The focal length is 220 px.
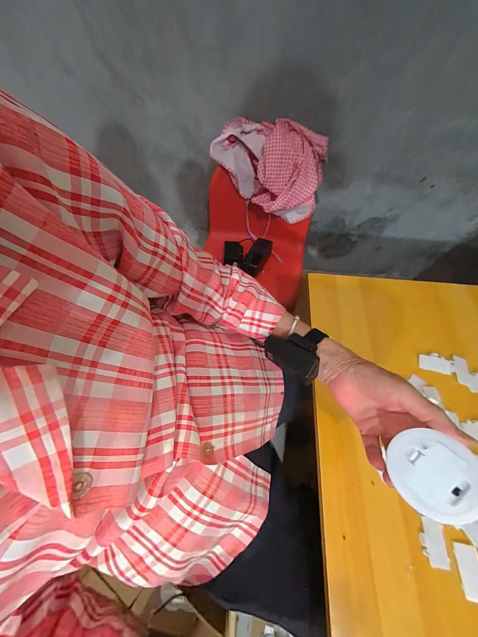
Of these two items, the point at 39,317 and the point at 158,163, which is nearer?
the point at 39,317

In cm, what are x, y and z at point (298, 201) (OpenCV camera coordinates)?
(16.3, -32.2, 59.0)

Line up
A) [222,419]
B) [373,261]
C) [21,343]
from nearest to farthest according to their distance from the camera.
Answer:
1. [21,343]
2. [222,419]
3. [373,261]

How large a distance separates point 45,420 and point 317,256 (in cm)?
106.7

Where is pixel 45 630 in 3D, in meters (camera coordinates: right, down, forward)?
(-0.187, 0.302, 0.208)

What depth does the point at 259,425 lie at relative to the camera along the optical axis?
0.285m

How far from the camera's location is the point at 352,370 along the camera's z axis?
0.243m

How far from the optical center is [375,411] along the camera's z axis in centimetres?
24.4

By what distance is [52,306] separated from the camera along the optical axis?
126 millimetres

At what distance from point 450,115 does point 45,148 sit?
844mm

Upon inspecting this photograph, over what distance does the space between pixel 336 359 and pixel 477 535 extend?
10.70 inches

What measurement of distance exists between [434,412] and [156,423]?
252mm

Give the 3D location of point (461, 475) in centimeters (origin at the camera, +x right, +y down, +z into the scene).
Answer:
(18.5, 13.0, 17.8)

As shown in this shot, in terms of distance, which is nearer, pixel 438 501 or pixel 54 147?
pixel 54 147

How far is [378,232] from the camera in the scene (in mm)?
821

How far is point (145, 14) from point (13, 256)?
63.3 cm

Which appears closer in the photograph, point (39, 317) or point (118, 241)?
point (39, 317)

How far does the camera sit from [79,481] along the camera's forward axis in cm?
13.6

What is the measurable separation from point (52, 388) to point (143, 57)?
30.16 inches

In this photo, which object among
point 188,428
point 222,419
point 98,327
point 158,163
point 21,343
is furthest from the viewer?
point 158,163

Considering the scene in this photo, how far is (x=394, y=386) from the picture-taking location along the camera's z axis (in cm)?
21.3

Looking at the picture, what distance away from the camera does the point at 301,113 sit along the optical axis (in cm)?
65.5

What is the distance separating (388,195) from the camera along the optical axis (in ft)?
2.316
